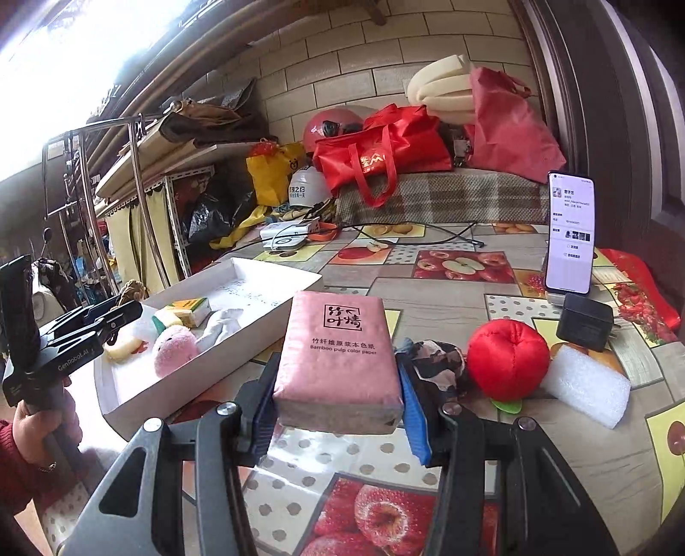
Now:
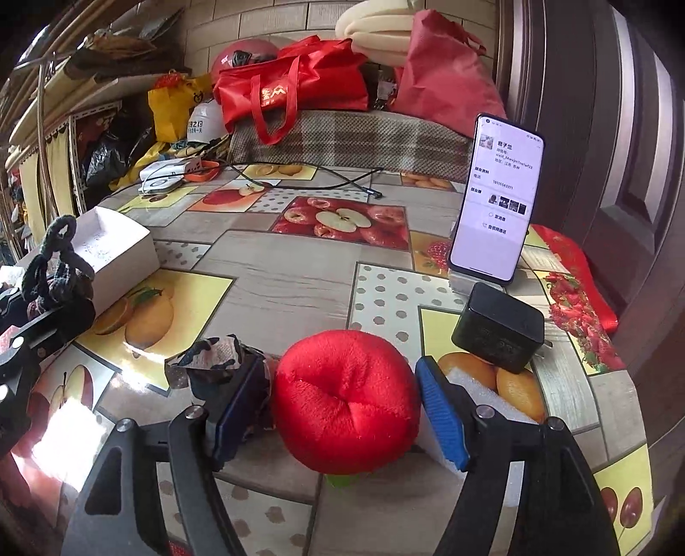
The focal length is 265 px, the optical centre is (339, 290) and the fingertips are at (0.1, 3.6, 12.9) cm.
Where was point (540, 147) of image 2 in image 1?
[591, 187]
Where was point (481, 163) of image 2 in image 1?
[556, 209]
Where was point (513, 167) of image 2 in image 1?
[577, 207]
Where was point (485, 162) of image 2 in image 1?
[558, 208]
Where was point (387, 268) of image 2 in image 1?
[505, 296]
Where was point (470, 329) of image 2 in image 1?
[567, 324]
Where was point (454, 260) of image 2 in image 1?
[548, 284]
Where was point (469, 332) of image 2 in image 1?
[567, 327]
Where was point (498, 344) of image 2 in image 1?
[585, 330]
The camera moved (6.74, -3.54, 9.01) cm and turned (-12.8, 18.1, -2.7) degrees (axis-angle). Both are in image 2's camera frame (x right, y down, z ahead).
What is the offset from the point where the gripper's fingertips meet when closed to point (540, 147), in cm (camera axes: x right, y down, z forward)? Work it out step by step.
In image 1: (591, 187)
Lens distortion: too large to triangulate
Depth by eye ~ 16.8 cm
Right of the camera ~ 19.1 cm
Down from the camera ~ -13.5 cm
Offset = (right, down, depth) - fingertips = (19.1, -13.5, 16.8) - (0.1, 3.6, 12.9) = (19.0, -17.1, 3.9) cm
Is that point where the fingertips would close? no
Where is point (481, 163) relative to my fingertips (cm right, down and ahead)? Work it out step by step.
In image 1: (556, 209)
Lens distortion: too large to triangulate
Depth by eye ~ 19.7 cm
Right of the camera ~ 13.0 cm
Down from the camera ~ -11.6 cm
Offset = (right, down, depth) - fingertips = (13.0, -11.6, 19.7) - (0.1, 3.6, 12.9) = (12.9, -15.2, 6.8) cm
Is that point where the fingertips would close? no
